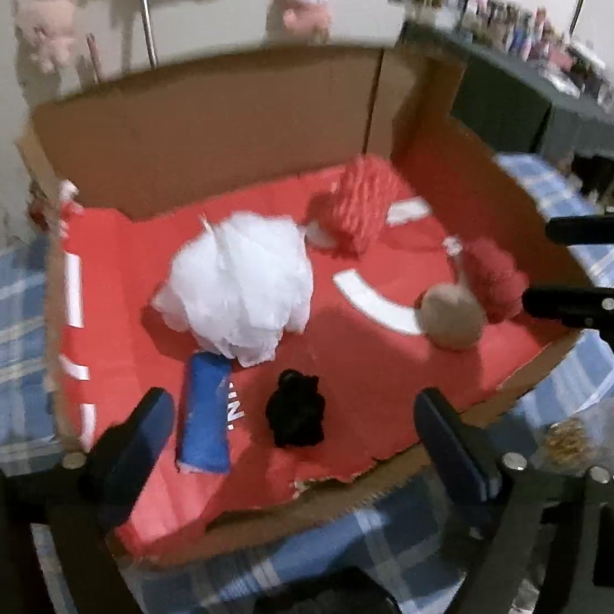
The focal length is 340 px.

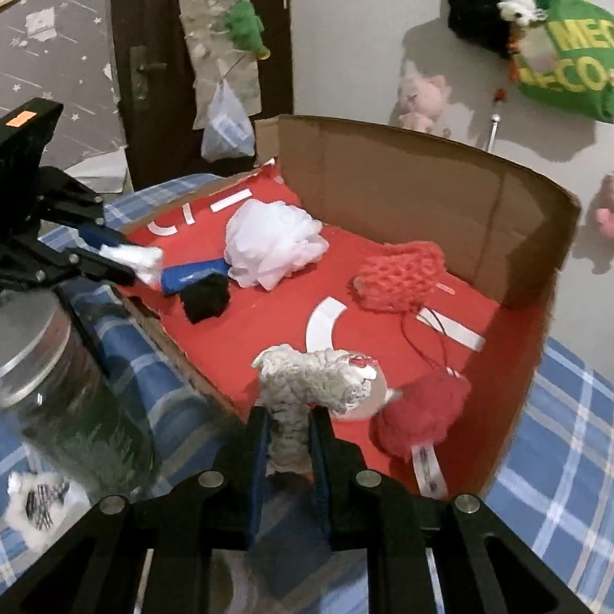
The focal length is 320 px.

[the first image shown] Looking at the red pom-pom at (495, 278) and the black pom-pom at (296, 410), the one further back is the red pom-pom.
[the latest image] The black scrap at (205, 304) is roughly 4.2 centimeters across.
